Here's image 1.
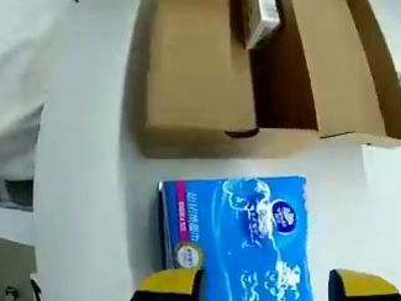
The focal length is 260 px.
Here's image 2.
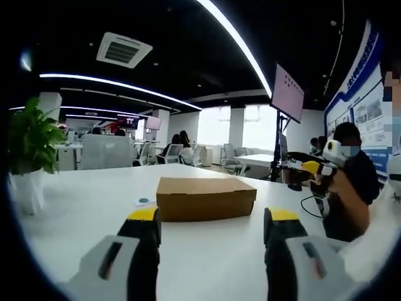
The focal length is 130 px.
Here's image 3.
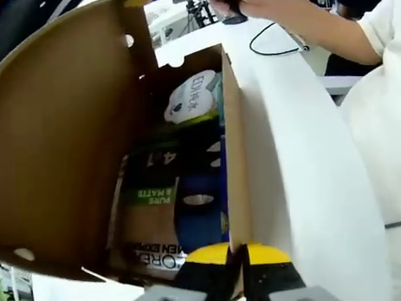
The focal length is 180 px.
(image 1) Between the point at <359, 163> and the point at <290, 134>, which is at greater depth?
point at <359, 163>
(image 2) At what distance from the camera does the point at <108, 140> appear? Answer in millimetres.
819
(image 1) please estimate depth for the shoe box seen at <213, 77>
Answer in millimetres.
316
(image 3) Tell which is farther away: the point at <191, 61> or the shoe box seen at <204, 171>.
point at <191, 61>
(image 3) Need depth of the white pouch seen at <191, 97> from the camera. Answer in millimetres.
231
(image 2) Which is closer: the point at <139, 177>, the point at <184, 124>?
point at <139, 177>
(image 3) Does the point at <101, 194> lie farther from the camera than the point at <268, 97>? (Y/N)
N
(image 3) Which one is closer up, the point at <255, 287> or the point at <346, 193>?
point at <255, 287>
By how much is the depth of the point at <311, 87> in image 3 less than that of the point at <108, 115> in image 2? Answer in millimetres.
4251
